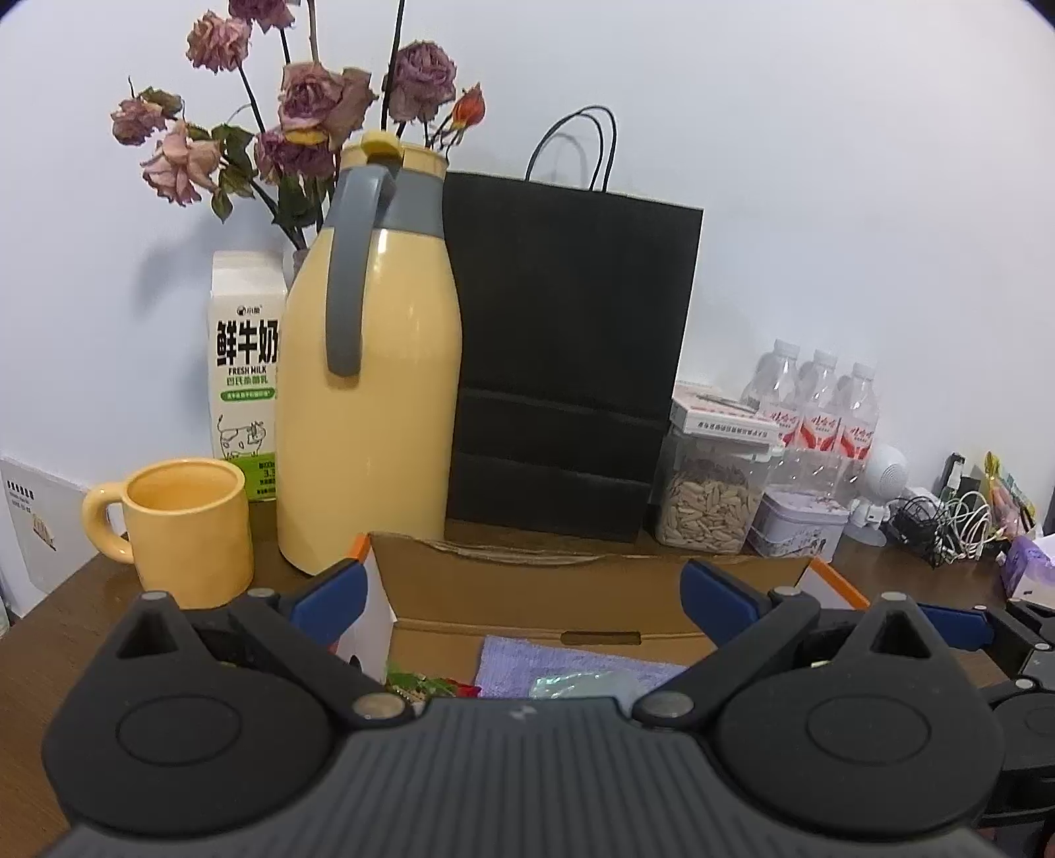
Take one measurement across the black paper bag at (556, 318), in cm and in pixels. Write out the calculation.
Physical size ≈ 32.3 cm
Endpoints: (526, 529), (575, 189)
Size in pixels = √((575 - 526)² + (529 - 189)²) = 344 px
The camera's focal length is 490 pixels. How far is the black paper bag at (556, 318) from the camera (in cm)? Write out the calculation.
Depth = focal length × physical size / size in pixels = 490 × 32.3 / 344 = 46.0 cm
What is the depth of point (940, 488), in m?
0.579
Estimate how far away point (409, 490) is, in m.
0.336
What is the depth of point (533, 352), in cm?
43.9
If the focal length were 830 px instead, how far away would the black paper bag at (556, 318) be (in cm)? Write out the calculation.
Depth = focal length × physical size / size in pixels = 830 × 32.3 / 344 = 77.9 cm
